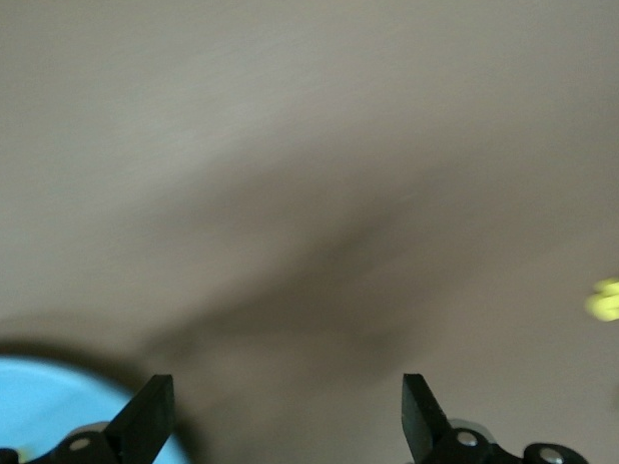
Estimate, in the real 3D scene, the distance from the spot at <350, 176> to the blue plate seen at <40, 413>. Round it. Say it as you would aloud.
=> twenty-one centimetres
In this picture, how far from the camera is the blue plate seen at <40, 413>? Round it. Say it as you would aloud.
=> twenty centimetres
Is the spot at <441, 207> at a shallower depth than the spot at <250, 43>? True or false?
=> false
From this vantage point, how far off is the spot at <232, 308>? Round it. Say it as you would aloud.
=> twenty-two centimetres
how far away is the spot at <157, 420> from the camera in this shot
Round it. Say it as you would aloud.
=> fourteen centimetres
Estimate the distance between the camera and the spot at <475, 36>. Round it. Say it as you would aloud.
=> twenty-one centimetres
Work out how far the spot at <350, 176> is from the camera's viewpoint. Round it. Say it as you would aloud.
=> twenty-one centimetres
